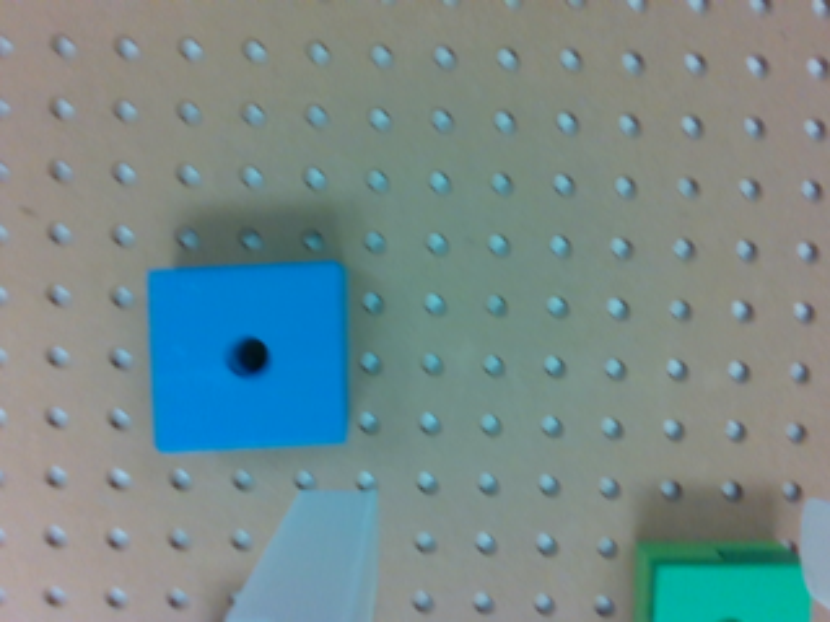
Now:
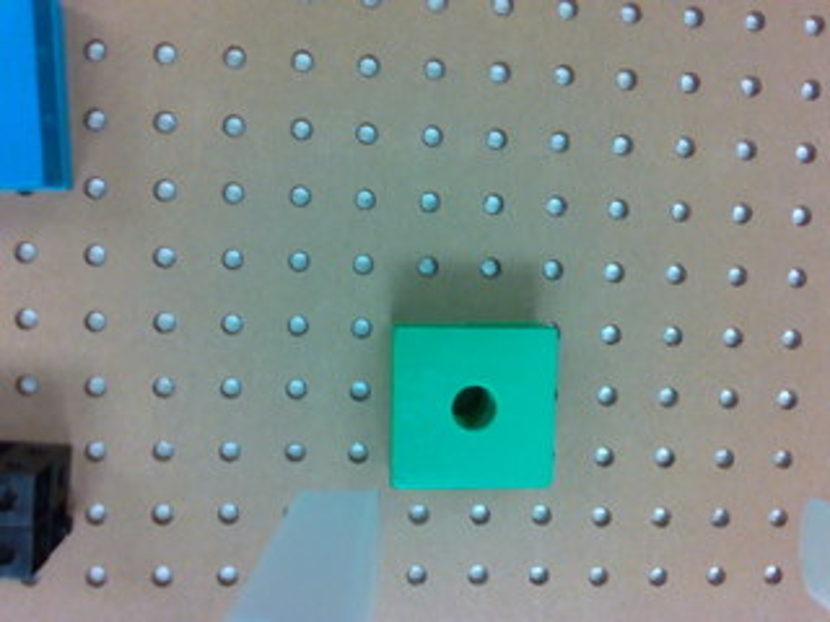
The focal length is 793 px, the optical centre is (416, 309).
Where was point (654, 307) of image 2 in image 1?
out of view
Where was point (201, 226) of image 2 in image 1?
[464, 459]
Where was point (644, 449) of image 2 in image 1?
out of view
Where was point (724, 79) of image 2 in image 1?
out of view
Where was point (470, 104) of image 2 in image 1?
[715, 342]
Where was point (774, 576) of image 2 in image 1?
out of view
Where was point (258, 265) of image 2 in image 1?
[515, 494]
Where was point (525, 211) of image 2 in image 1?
[768, 440]
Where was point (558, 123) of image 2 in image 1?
[800, 357]
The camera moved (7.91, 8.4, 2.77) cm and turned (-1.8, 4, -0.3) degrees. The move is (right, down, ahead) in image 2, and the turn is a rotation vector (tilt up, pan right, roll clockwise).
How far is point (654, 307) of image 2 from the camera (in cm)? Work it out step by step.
Match in image 1: out of view, so can't triangulate
Depth ≈ 32.5 cm
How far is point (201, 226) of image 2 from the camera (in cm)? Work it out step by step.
Match in image 1: (464, 459)
Lens distortion: small
Corrected for the turn = (464, 459) rotated by (1.8, -4, 0.3) degrees = (408, 433)
Disparity in x = 408 − 201 = 207 px
Pixels from centre = 408 − 416 = -8 px
Depth = (focal length × move right − pixels from centre × move ahead) / disparity = (793 × 7.91 − (-8) × 2.77) / 207 = (6272.63 − (-22.16)) / 207 = 6294.79 / 207 = 30.4 cm
